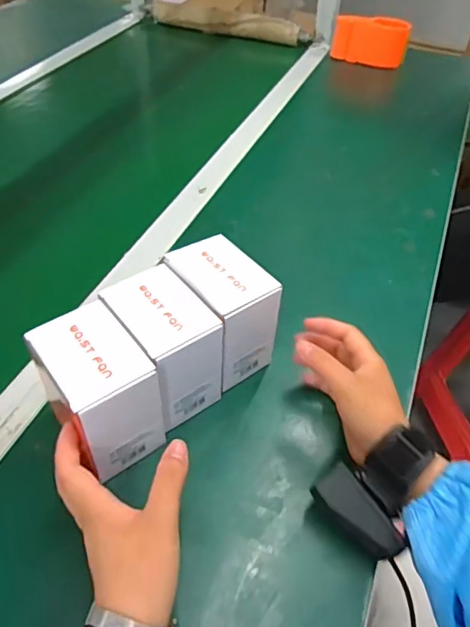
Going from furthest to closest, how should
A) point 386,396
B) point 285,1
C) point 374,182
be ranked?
1. point 285,1
2. point 374,182
3. point 386,396

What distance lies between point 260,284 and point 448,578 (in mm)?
237

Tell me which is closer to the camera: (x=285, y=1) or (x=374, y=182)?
(x=374, y=182)

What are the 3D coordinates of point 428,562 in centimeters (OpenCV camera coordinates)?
(12.0, 15.5, 32.0)

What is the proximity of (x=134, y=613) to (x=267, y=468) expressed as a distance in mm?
191

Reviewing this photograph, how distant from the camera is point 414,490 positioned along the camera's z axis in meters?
0.348

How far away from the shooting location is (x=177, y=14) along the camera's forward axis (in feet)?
3.803

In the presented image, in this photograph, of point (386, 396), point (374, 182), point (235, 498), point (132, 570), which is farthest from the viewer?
point (374, 182)

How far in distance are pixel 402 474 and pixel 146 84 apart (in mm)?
1201

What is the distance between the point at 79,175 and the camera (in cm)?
115.3

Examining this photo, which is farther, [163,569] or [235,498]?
[235,498]

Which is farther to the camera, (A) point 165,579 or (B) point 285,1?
(B) point 285,1

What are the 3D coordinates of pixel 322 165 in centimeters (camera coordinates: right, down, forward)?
(12.5, -21.2, 72.6)

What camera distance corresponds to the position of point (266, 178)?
705 mm

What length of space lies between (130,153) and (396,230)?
815 millimetres

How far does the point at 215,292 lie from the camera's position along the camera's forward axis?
0.406m

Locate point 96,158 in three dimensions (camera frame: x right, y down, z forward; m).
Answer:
(-0.326, -0.367, 1.187)

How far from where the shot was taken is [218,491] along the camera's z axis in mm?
423

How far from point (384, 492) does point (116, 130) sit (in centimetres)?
109.8

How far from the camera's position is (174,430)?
430 millimetres

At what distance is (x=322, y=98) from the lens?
925 millimetres

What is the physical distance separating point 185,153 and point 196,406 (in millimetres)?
955

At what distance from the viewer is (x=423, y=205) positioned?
67.4 centimetres
